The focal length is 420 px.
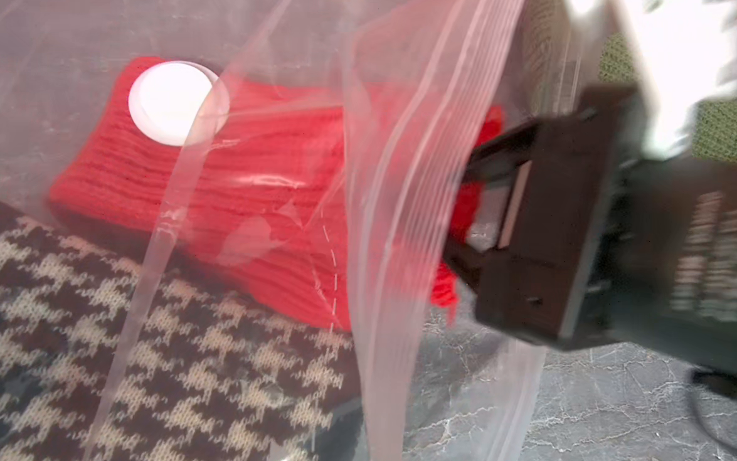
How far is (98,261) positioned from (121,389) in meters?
0.07

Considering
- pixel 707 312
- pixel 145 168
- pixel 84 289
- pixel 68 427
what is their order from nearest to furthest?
pixel 707 312 < pixel 68 427 < pixel 84 289 < pixel 145 168

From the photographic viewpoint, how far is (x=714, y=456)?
10.54 inches

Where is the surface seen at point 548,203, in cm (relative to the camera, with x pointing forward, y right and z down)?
(11.6, 5.0, -0.7)

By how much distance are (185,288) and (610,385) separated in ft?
0.91

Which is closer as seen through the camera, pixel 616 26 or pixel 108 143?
pixel 616 26

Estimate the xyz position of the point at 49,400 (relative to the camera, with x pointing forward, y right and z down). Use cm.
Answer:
(19.3, -14.5, 7.3)

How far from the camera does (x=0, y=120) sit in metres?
0.28

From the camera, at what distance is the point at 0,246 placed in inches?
9.07

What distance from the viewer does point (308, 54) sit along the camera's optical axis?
1.091 ft

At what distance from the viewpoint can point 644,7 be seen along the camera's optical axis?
139 mm

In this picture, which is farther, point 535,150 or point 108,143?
point 108,143

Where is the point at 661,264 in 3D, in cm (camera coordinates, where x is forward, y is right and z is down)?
(11.0, 7.9, 0.9)

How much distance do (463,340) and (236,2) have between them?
29.0 cm

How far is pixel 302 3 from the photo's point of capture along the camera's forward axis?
0.35m

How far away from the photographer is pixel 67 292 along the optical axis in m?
0.22

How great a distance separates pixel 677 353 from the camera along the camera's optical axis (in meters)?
0.11

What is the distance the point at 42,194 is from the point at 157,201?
0.07 meters

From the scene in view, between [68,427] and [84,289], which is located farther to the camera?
[84,289]

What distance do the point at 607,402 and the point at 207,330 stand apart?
0.844 feet

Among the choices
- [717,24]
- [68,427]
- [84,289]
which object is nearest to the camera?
[717,24]

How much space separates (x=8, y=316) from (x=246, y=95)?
0.18 meters

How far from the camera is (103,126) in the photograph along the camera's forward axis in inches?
11.02
